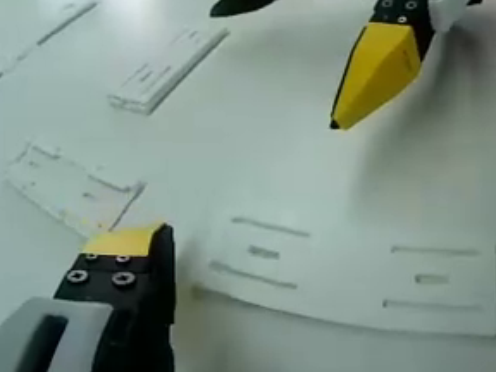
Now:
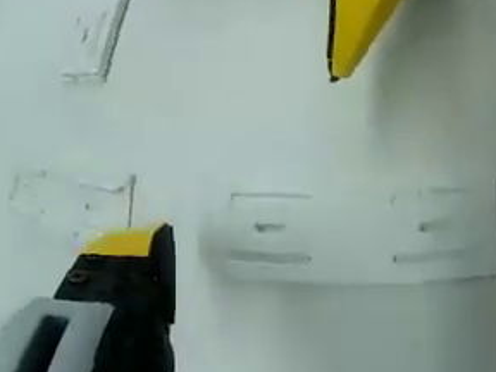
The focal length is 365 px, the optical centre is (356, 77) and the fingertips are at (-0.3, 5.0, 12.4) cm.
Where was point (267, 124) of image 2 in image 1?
[286, 174]
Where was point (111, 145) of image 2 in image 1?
[135, 156]
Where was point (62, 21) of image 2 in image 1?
[127, 62]
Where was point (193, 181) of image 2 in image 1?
[203, 200]
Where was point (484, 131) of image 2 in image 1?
[483, 208]
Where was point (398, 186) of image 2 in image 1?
[397, 240]
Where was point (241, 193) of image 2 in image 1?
[243, 219]
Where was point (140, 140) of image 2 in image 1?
[165, 160]
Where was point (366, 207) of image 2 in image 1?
[363, 253]
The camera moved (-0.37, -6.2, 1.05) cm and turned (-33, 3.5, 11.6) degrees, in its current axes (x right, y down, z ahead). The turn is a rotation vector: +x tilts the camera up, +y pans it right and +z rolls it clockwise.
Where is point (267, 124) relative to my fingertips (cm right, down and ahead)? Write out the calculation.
Same point in image 1: (286, 174)
Lens distortion: small
Without the rotation = (286, 174) rotated by (33, -3.5, -11.6) degrees = (261, -26)
Shift in y = -26 - 124 = -150 px
Pixels from centre = -26 - 77 = -103 px
Depth = (focal length × move down - pixels from centre × move ahead) / shift = (365 × (-6.2) - (-103) × 1.05) / (-150) = (-2263 - (-108.15)) / (-150) = -2154.85 / (-150) = 14.4 cm
Right of the camera = (x - centre x) × depth / focal length = (267 - 356) × 14.4 / 365 = -3.5 cm
Down from the camera = (y - centre y) × depth / focal length = (124 - 77) × 14.4 / 365 = 1.9 cm
From the fingertips = (right, down, depth) - fingertips = (-3.5, 1.9, 14.4) - (-0.3, 5.0, 12.4) = (-3.2, -3.1, 2.0) cm
Is that point where the fingertips would close? no
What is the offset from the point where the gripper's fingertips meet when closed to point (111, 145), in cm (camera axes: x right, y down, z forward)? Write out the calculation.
Same point in image 1: (135, 156)
Lens distortion: large, but it has little effect on this depth
Without the rotation = (135, 156) rotated by (33, -3.5, -11.6) degrees = (100, -12)
Shift in y = -12 - 145 = -157 px
Pixels from centre = -12 - 77 = -89 px
Depth = (focal length × move down - pixels from centre × move ahead) / shift = (365 × (-6.2) - (-89) × 1.05) / (-157) = (-2263 - (-93.45)) / (-157) = -2169.55 / (-157) = 13.8 cm
Right of the camera ≈ -11.3 cm
Down from the camera ≈ 3.1 cm
From the fingertips = (right, down, depth) - fingertips = (-11.3, 3.1, 13.8) - (-0.3, 5.0, 12.4) = (-11.0, -1.9, 1.4) cm
Is that point where the fingertips would close? no
